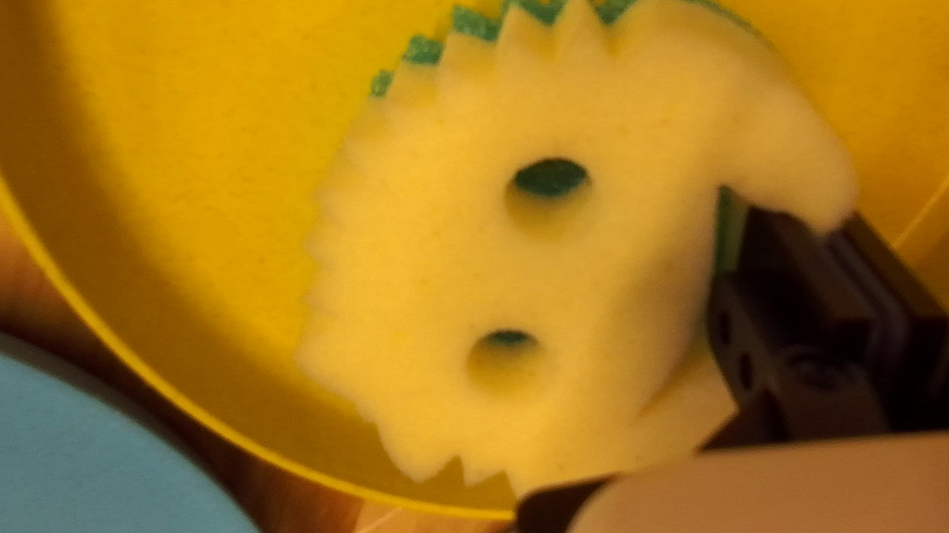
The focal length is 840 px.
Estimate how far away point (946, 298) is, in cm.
21.7
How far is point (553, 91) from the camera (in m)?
0.13
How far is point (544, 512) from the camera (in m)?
0.10
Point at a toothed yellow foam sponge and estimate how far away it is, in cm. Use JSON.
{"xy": [554, 135], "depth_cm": 13.6}
